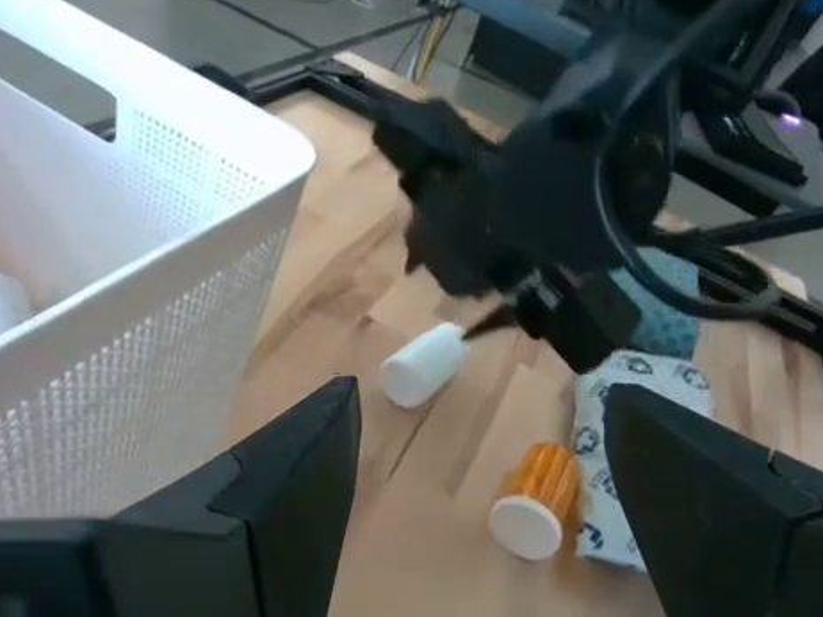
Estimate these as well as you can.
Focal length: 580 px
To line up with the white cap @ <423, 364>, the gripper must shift left.
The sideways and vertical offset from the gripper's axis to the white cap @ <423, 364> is 1.7 cm to the left and 12.4 cm down.
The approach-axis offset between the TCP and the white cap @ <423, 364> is 27.0 cm.
